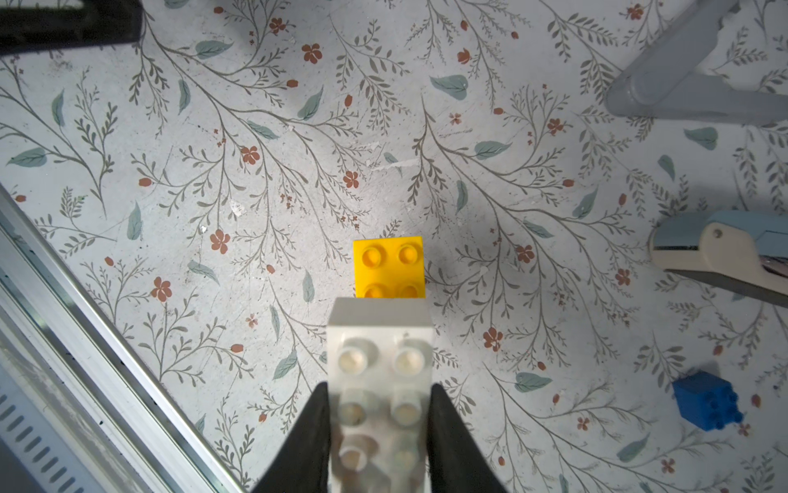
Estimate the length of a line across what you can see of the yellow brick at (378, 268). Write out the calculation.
Physical span: about 3.2 cm
Edges: (354, 270), (423, 266)
Apparent span = sqrt((423 - 354)^2 + (270 - 266)^2) = 69 px
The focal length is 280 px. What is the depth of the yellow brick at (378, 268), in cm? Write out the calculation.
Depth = focal length * physical span / apparent span = 280 * 3.2 / 69 = 13.0 cm
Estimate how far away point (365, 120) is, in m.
0.24
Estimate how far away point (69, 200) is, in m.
0.23
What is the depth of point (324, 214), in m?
0.24
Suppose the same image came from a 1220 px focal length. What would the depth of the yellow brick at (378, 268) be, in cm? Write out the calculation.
Depth = focal length * physical span / apparent span = 1220 * 3.2 / 69 = 56.6 cm
